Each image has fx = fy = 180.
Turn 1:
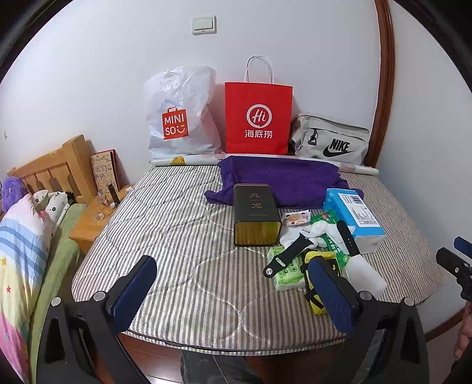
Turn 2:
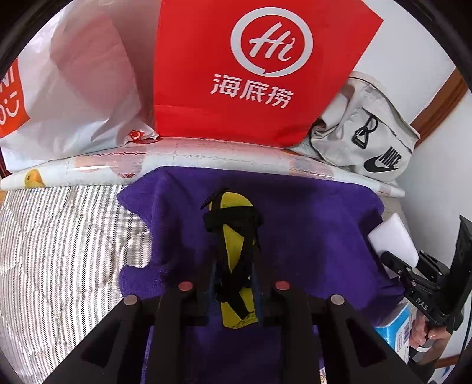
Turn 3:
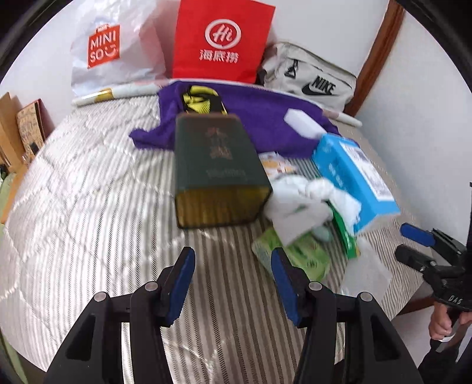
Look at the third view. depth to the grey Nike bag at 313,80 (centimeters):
39.0
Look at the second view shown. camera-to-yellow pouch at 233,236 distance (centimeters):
11.6
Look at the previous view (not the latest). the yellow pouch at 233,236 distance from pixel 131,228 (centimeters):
11.1
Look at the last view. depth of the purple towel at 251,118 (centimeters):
31.6
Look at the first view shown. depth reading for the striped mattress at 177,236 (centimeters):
33.9
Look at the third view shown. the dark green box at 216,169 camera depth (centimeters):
14.1
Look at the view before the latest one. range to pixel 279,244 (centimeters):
19.1
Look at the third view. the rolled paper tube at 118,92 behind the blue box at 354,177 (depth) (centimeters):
8.7
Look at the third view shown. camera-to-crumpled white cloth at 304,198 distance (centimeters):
18.4
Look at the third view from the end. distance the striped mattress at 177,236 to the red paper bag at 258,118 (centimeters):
46.0
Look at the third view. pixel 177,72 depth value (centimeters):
35.9
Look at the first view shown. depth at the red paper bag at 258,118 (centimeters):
56.0
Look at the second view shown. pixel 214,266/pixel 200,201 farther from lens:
pixel 200,201
